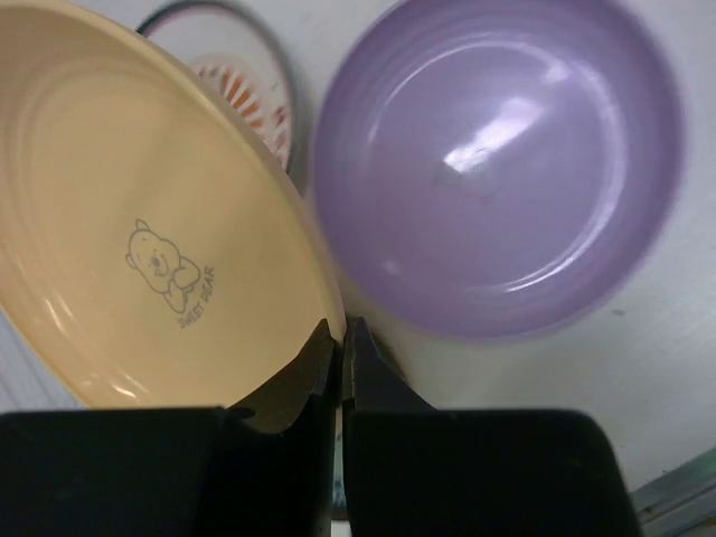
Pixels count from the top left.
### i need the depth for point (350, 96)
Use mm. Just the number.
285

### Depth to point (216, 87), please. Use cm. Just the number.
31.8

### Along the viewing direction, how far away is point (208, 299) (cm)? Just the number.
17.1

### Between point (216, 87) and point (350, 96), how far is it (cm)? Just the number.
10.5

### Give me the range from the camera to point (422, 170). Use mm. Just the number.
278

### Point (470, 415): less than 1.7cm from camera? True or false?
False.

